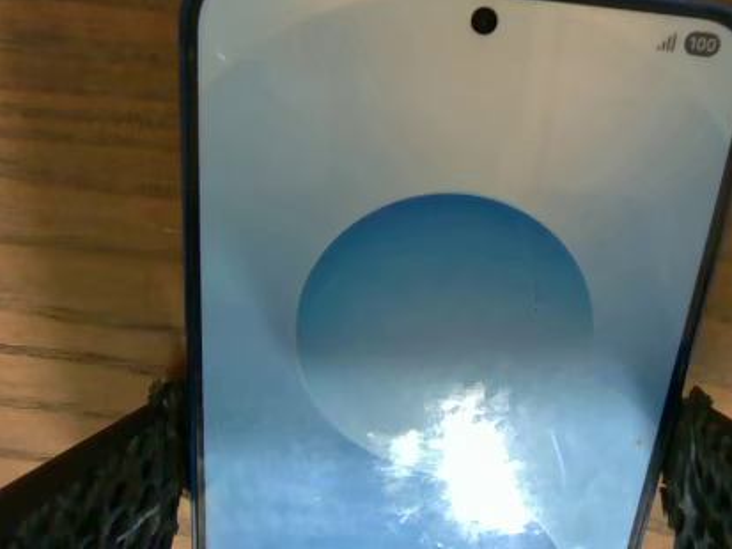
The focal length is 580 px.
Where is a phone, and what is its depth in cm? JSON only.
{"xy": [465, 133], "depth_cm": 7.3}
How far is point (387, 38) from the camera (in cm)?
6.9
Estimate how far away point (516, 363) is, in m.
0.083
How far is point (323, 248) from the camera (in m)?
0.077
